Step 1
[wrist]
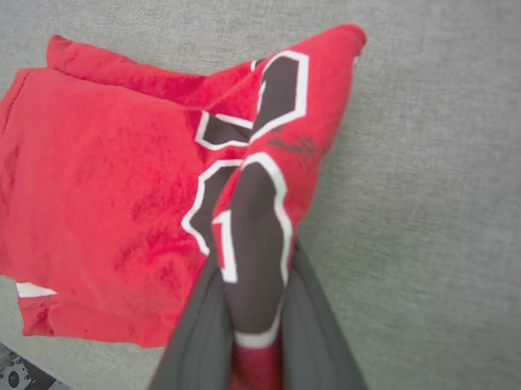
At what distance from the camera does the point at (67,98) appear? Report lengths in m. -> About 0.133 m from the camera.
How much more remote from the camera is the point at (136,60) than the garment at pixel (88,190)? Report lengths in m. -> Around 0.042 m, I think.
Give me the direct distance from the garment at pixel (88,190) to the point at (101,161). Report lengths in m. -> roughly 0.016 m
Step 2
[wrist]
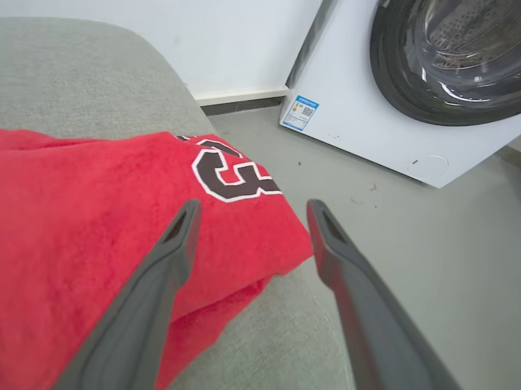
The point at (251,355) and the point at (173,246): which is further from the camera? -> That would be the point at (251,355).
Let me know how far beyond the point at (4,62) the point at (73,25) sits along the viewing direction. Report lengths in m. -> About 0.071 m.
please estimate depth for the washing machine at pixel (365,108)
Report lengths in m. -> Close to 0.743 m.
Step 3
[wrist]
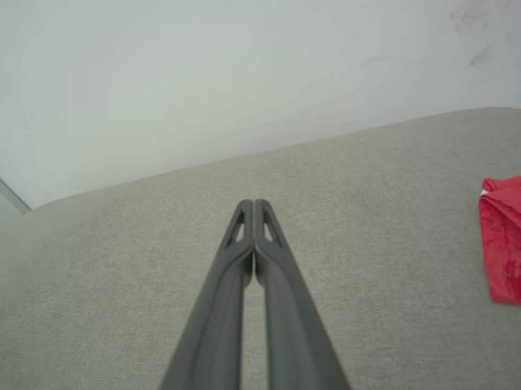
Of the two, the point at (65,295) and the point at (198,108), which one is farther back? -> The point at (198,108) lies farther out.
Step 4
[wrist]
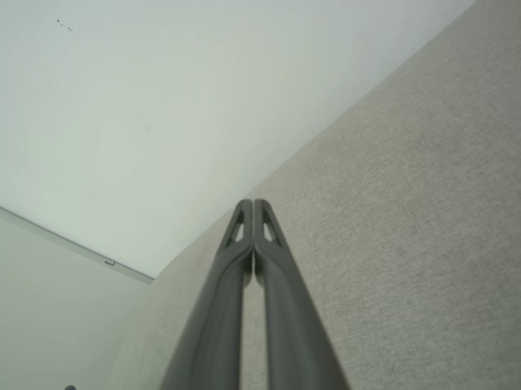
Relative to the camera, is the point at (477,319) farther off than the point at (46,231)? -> No.
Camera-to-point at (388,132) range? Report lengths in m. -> About 0.305 m.
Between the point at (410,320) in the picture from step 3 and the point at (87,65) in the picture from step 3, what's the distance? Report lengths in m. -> roughly 0.785 m
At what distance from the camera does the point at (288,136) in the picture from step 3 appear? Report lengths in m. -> Close to 0.676 m.
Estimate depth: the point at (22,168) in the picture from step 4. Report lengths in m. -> Around 0.786 m.
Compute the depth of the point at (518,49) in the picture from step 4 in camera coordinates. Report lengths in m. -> Somewhere near 0.233 m.
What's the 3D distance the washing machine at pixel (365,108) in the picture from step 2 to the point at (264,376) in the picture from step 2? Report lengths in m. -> 0.745 m
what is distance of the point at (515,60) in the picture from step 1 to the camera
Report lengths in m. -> About 0.130 m from the camera.
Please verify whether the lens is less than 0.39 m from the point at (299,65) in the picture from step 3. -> No.
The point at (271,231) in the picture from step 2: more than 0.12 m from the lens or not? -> Yes.
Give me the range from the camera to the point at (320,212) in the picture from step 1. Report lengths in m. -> Its depth is about 0.136 m.
